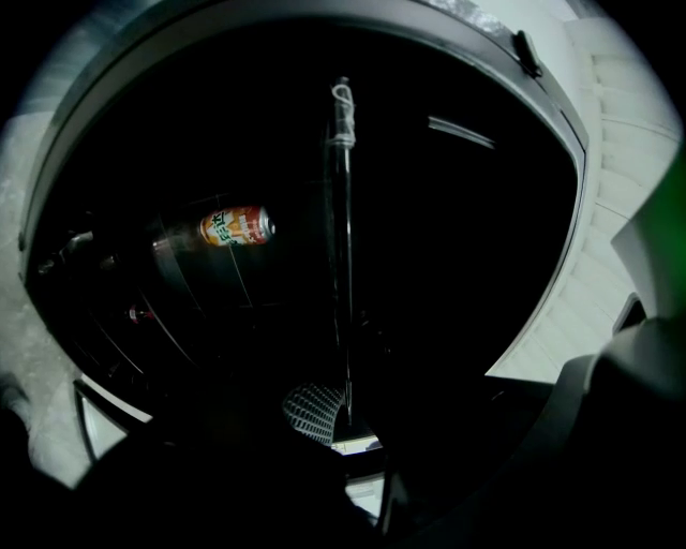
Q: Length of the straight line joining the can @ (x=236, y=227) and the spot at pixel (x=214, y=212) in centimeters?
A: 4.9 cm
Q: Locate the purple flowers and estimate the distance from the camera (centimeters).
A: I don't see any purple flowers in this image.
